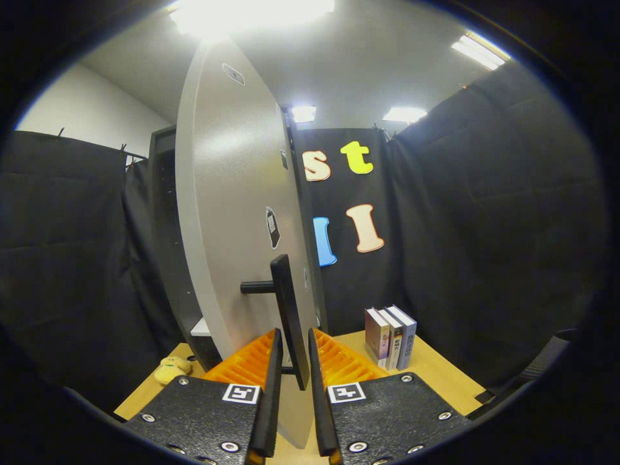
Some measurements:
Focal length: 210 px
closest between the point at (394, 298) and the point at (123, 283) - The point at (123, 283)
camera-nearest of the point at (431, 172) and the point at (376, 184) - The point at (431, 172)
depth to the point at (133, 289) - 72 cm
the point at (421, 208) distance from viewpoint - 96 cm
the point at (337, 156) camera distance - 108 cm
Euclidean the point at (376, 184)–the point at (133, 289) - 140 cm
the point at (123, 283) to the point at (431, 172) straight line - 163 cm
